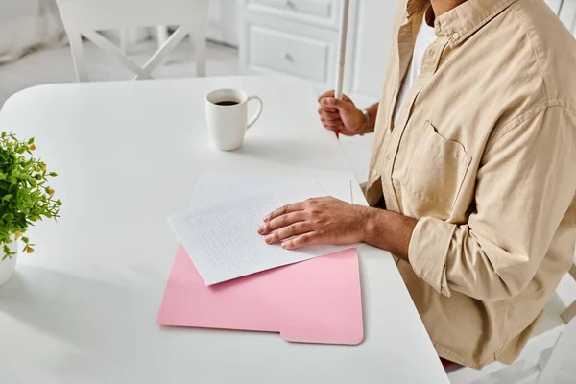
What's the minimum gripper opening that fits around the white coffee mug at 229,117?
Maybe 0.09 m.
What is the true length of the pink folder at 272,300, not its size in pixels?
0.28 m end to end.
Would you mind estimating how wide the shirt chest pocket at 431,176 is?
I'd estimate 0.13 m.
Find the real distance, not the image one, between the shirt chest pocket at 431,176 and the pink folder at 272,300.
I get 0.33 m.
